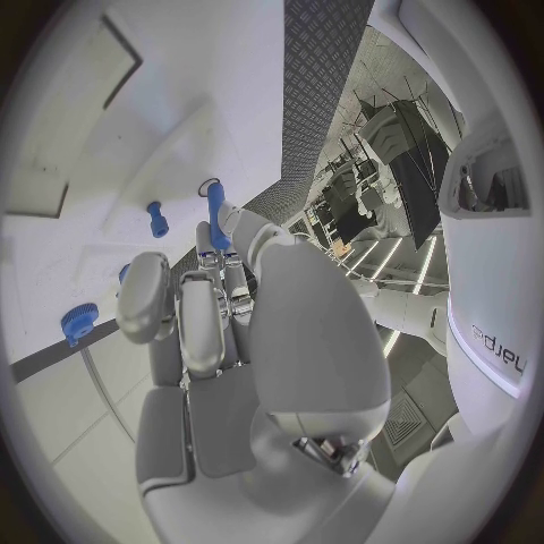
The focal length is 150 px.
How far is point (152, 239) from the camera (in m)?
0.126
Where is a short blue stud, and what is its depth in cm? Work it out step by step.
Position in the image: (156, 219)
Edges: (153, 201), (161, 237)
Apparent size = sqrt((161 - 153)**2 + (237 - 201)**2) = 37 px
True size ~ 2.3 cm
Depth = focal length * true size / apparent size = 150 * 2.3 / 37 = 9.3 cm
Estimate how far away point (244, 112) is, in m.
0.079
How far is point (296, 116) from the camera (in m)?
0.110
